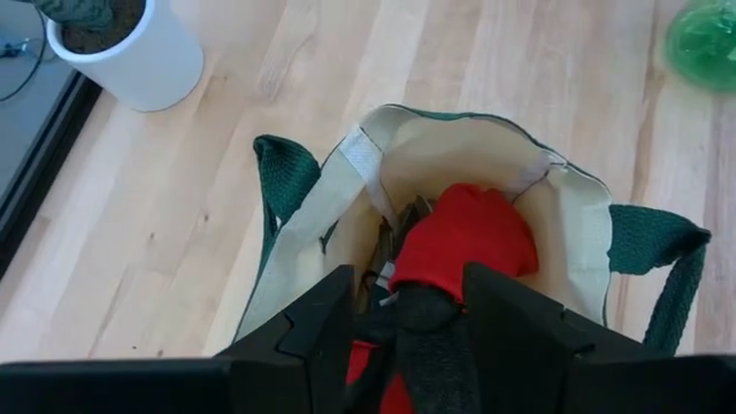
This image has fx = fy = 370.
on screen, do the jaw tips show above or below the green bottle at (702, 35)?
below
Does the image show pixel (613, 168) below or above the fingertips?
above
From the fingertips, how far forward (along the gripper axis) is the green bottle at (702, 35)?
204 millimetres
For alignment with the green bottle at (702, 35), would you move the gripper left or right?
right
